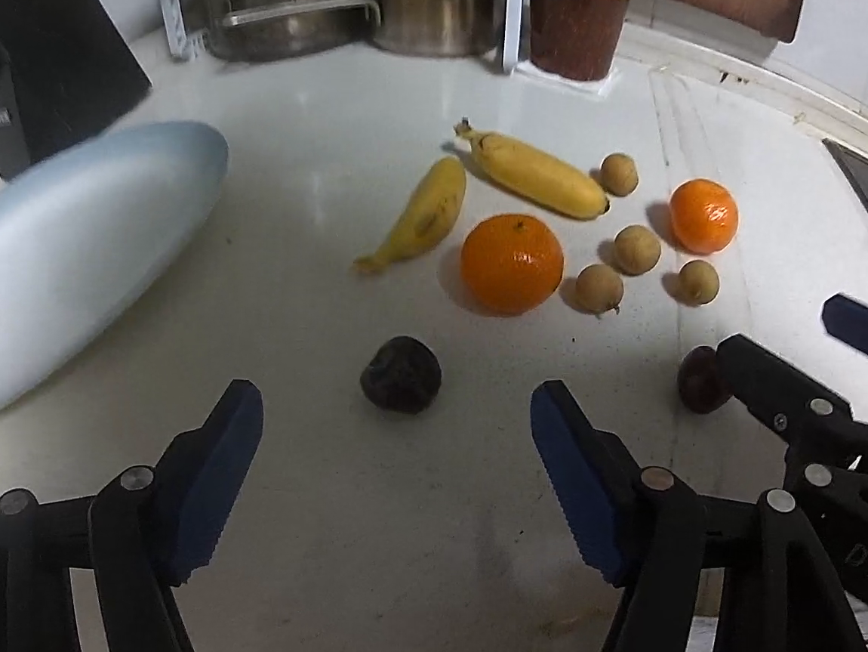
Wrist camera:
(1) Would the dark fruit at (403,378) go between two walls 0.012 metres apart?
Options: No | Yes
Solution: No
(2) Which is nearer in depth, the black knife block or the long pale blue plate?
Options: the long pale blue plate | the black knife block
Solution: the long pale blue plate
